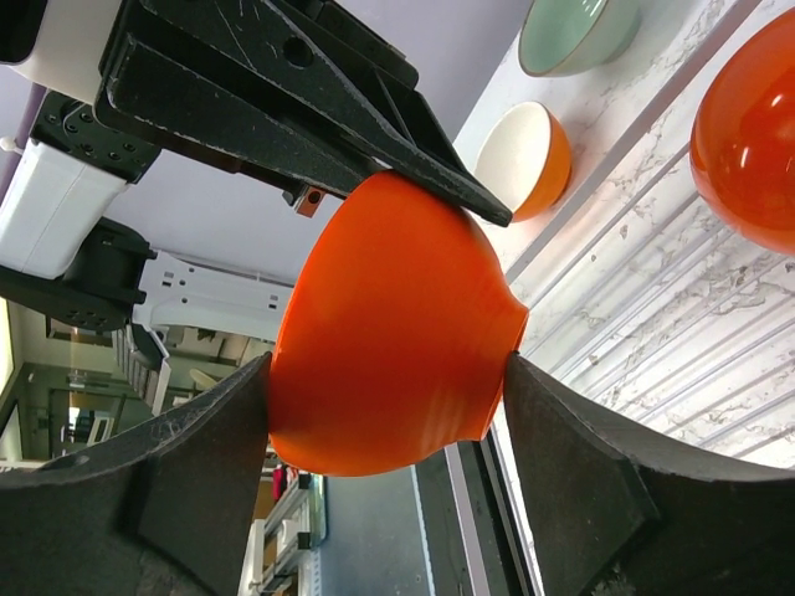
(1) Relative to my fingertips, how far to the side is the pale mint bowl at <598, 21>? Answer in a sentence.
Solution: That's 0.161 metres to the right.
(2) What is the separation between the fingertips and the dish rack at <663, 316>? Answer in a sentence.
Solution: That's about 0.266 metres.
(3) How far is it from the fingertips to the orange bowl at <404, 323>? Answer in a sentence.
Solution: It's 0.025 metres.
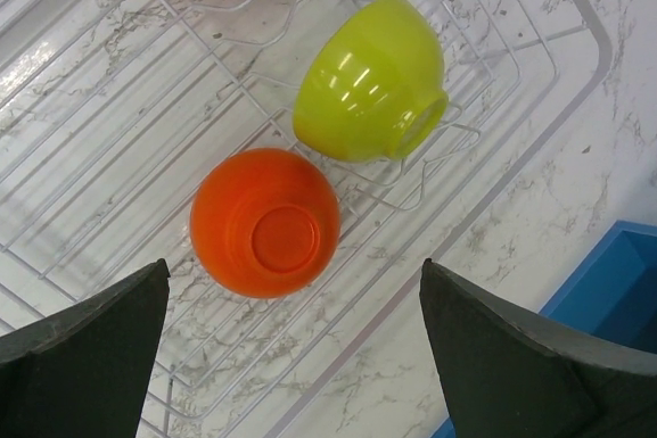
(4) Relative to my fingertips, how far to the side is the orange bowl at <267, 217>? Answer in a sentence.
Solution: That's 0.017 metres to the left.
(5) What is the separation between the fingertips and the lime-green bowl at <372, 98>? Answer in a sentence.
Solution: That's about 0.141 metres.
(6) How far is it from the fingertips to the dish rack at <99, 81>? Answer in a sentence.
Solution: It's 0.240 metres.
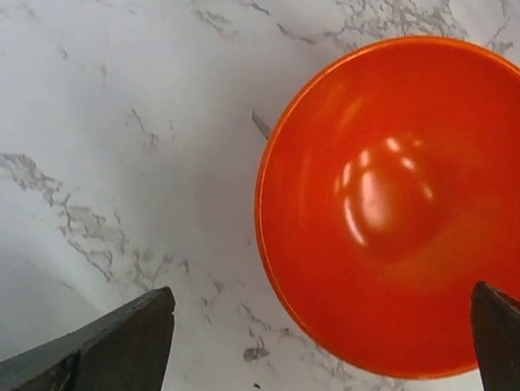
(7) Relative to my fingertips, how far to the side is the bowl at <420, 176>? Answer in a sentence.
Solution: That's 0.039 metres to the right.
